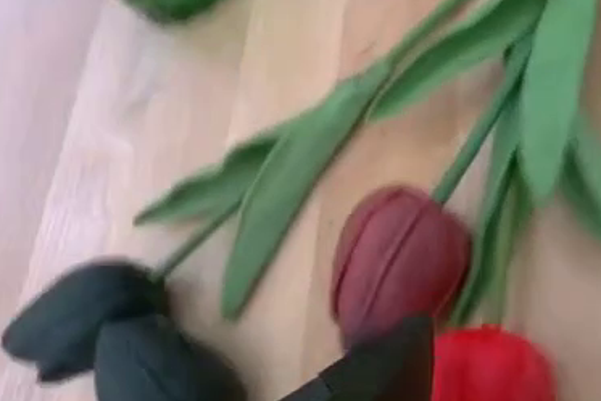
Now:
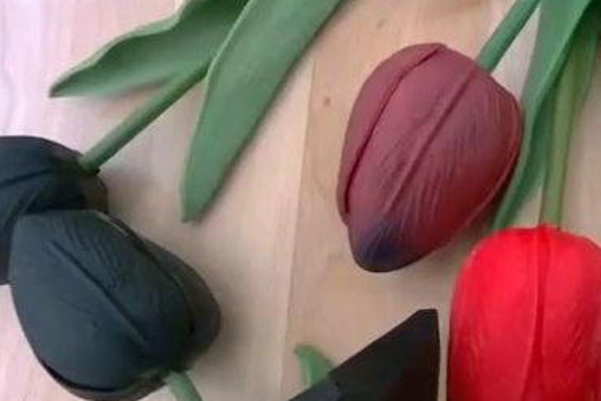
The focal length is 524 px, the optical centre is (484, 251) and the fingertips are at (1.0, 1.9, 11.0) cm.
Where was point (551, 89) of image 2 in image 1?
[496, 211]
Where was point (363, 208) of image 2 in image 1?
[347, 315]
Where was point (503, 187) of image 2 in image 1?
[461, 292]
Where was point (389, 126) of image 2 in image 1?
[361, 253]
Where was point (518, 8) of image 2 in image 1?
[462, 156]
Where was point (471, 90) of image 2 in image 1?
[421, 224]
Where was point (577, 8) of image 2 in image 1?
[512, 149]
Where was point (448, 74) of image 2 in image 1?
[404, 212]
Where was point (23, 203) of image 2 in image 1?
[107, 313]
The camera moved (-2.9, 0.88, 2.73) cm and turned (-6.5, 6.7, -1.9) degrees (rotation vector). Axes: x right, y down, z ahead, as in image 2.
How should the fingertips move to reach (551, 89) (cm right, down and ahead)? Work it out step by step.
In image 1: (496, 211)
Lens distortion: small
Without the rotation = (496, 211) rotated by (6.5, -6.7, 1.9) degrees = (437, 149)
Shift in x = 437 - 551 = -114 px
Pixels from centre = 437 - 484 = -47 px
Depth = (focal length * move right - pixels from centre * move ahead) / shift = (524 * (-2.9) - (-47) * 2.73) / (-114) = (-1519.6 - (-128.31)) / (-114) = -1391.29 / (-114) = 12.2 cm
Right of the camera = (x - centre x) * depth / focal length = (551 - 484) * 12.2 / 524 = 1.6 cm
Down from the camera = (y - centre y) * depth / focal length = (89 - 251) * 12.2 / 524 = -3.8 cm
From the fingertips = (right, down, depth) - fingertips = (1.6, -3.8, 12.2) - (1.0, 1.9, 11.0) = (0.6, -5.7, 1.2) cm
Between the fingers? no
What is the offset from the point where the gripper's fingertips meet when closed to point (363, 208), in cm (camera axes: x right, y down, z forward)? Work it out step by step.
In image 1: (347, 315)
Lens distortion: small
Without the rotation = (347, 315) rotated by (6.5, -6.7, 1.9) degrees = (279, 251)
Shift in x = 279 - 363 = -84 px
Pixels from centre = 279 - 484 = -205 px
Depth = (focal length * move right - pixels from centre * move ahead) / shift = (524 * (-2.9) - (-205) * 2.73) / (-84) = (-1519.6 - (-559.65)) / (-84) = -959.95 / (-84) = 11.4 cm
Right of the camera = (x - centre x) * depth / focal length = (363 - 484) * 11.4 / 524 = -2.6 cm
Down from the camera = (y - centre y) * depth / focal length = (208 - 251) * 11.4 / 524 = -0.9 cm
From the fingertips = (right, down, depth) - fingertips = (-2.6, -0.9, 11.4) - (1.0, 1.9, 11.0) = (-3.6, -2.8, 0.4) cm
Between the fingers? no
